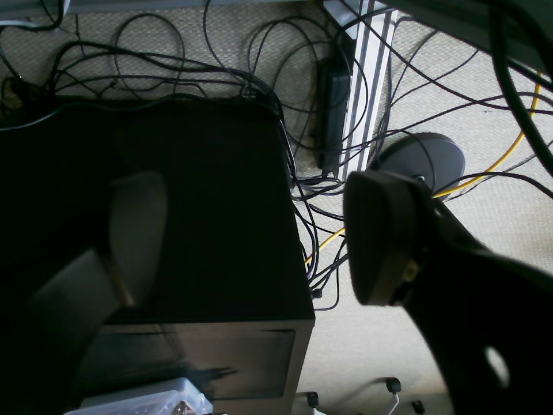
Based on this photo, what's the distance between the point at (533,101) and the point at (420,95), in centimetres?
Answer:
Around 25.9 cm.
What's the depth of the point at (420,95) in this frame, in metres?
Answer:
About 0.666 m.
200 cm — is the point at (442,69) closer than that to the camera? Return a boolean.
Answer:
true
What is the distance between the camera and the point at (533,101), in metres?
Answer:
About 0.697 m.
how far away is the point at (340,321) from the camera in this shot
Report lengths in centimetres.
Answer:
Estimated at 119.2 cm.
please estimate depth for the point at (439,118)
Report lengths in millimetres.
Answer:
Close to 707 mm.
